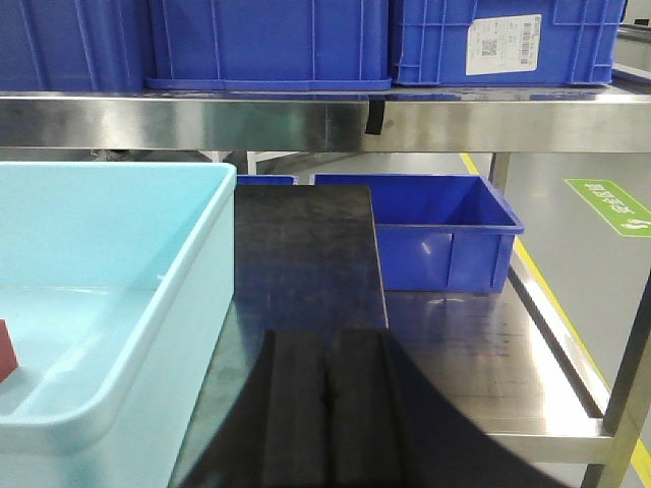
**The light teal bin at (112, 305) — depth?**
14.8 in

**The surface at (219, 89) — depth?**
28.7 in

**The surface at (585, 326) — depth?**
69.7 in

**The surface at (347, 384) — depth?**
3.6 in

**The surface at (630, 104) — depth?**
21.4 in

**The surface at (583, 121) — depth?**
21.8 in

